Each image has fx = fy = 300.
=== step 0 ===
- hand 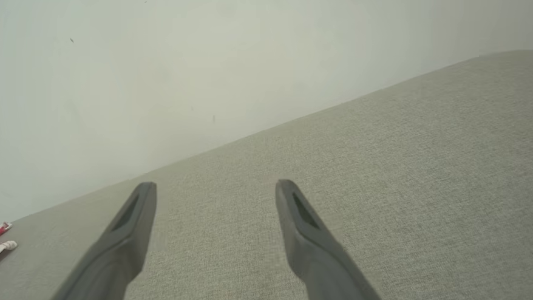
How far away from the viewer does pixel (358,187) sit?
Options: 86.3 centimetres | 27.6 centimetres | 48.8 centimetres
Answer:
27.6 centimetres
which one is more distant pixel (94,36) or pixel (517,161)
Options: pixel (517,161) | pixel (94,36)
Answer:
pixel (94,36)
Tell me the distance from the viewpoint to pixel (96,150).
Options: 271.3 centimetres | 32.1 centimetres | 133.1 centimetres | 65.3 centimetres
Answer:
65.3 centimetres
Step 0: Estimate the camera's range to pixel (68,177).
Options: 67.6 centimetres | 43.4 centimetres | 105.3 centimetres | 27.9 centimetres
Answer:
67.6 centimetres
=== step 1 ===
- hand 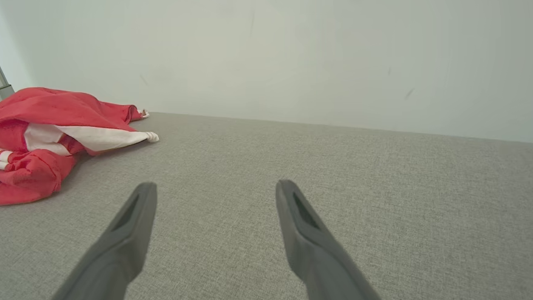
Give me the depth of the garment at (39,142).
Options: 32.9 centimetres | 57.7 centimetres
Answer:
32.9 centimetres
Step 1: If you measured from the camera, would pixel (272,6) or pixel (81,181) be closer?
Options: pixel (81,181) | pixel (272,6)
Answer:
pixel (81,181)
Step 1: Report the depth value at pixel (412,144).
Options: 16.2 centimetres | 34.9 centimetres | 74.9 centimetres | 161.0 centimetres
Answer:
34.9 centimetres
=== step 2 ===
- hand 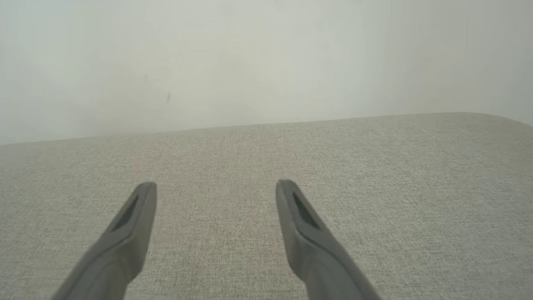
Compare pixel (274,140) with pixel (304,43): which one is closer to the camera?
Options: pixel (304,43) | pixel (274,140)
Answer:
pixel (274,140)
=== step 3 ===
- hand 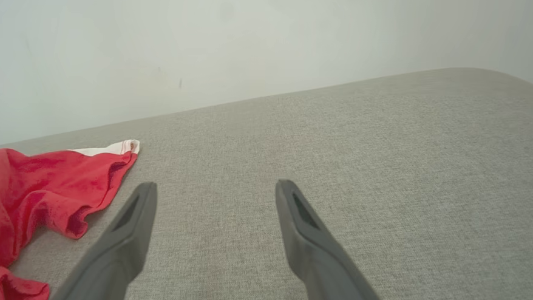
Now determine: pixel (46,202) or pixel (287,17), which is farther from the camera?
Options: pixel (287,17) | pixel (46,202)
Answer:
pixel (287,17)
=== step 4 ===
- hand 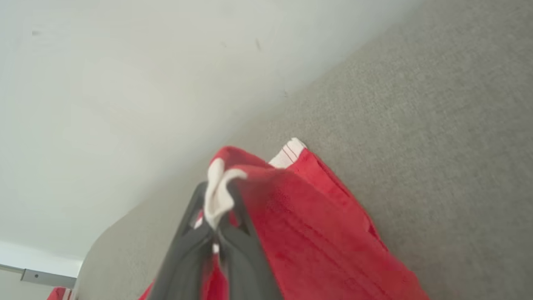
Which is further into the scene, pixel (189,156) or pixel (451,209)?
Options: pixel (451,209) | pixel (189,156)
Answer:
pixel (189,156)
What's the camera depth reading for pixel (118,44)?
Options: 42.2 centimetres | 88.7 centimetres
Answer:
42.2 centimetres
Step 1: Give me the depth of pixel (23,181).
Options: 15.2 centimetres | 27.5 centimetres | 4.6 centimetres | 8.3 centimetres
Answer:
27.5 centimetres
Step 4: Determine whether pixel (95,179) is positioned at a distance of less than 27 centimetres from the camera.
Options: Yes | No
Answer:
No
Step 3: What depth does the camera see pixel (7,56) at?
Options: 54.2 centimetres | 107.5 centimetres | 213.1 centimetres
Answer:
54.2 centimetres
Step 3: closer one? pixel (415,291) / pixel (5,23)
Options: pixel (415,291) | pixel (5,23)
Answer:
pixel (415,291)
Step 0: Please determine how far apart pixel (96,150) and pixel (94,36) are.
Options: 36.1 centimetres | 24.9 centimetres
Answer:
24.9 centimetres
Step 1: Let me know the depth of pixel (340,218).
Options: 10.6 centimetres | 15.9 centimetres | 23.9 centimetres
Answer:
23.9 centimetres
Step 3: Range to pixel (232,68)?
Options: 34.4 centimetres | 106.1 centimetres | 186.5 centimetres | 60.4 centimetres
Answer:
60.4 centimetres
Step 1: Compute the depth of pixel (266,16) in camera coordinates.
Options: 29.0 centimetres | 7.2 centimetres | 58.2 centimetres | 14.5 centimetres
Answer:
58.2 centimetres
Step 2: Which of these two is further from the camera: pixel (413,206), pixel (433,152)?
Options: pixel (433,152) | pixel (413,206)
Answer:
pixel (433,152)
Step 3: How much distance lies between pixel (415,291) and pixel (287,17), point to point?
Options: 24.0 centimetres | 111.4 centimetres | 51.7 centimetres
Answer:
51.7 centimetres
